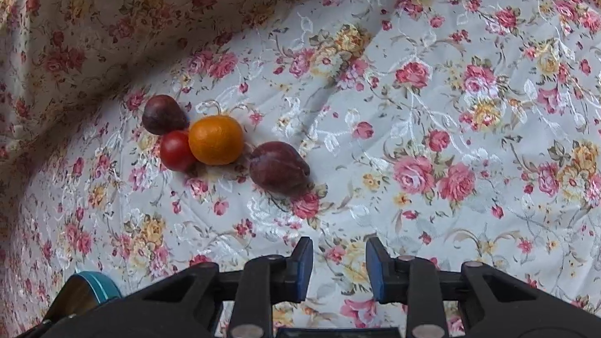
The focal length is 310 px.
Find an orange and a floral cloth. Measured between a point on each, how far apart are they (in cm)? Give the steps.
Orange: at (215, 137), depth ~ 21.0 cm
Floral cloth: at (459, 64), depth ~ 22.9 cm
Gap across the image ~ 19.7 cm
Depth gap = 22.9 - 21.0 = 1.9 cm
Distance = sqrt(gap across the image**2 + depth gap**2) = sqrt(19.7**2 + 1.9**2) = 19.8 cm
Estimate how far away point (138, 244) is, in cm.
23.9
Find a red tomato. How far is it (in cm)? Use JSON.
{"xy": [178, 158], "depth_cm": 22.4}
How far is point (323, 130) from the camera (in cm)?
23.4
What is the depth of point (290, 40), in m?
0.253
